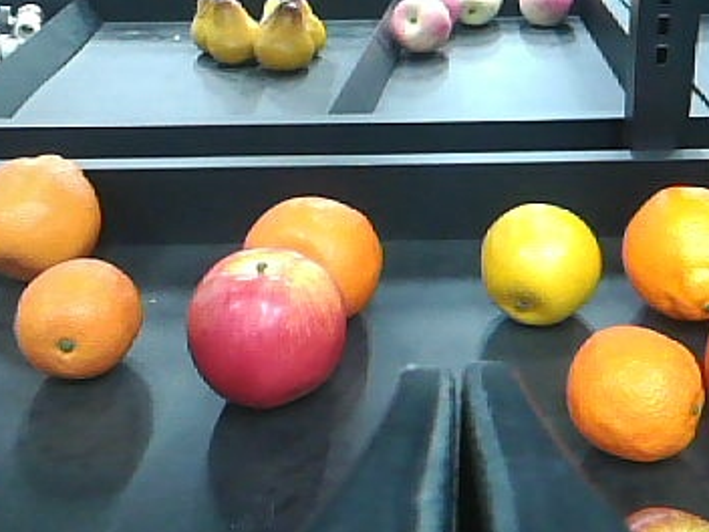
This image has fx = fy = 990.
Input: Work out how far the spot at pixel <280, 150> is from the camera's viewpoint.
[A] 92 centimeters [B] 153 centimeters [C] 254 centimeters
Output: A
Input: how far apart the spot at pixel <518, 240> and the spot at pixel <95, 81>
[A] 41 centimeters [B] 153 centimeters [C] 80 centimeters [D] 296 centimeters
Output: C
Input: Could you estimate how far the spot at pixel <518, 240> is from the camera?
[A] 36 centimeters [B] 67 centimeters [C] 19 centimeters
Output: B
